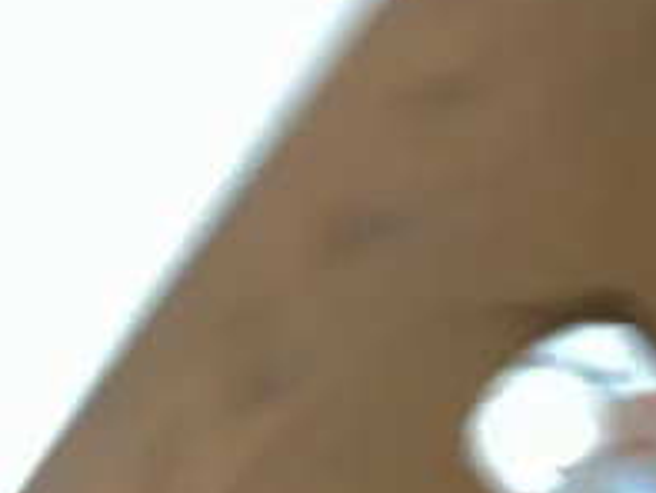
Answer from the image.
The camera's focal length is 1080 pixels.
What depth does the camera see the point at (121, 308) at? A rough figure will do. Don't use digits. Sixty-one centimetres.
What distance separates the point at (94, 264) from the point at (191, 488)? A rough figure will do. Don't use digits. Twelve centimetres.
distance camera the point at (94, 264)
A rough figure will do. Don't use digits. Fifty-seven centimetres.
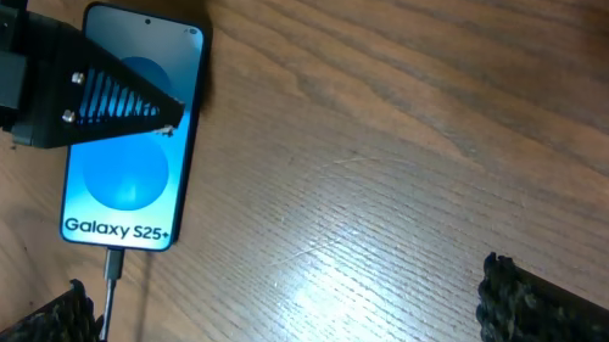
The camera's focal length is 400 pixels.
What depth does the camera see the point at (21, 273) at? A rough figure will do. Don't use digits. Thirty-seven centimetres.
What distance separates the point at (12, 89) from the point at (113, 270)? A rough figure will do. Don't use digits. Fifteen centimetres.
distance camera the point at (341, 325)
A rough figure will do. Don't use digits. Twenty-three centimetres.
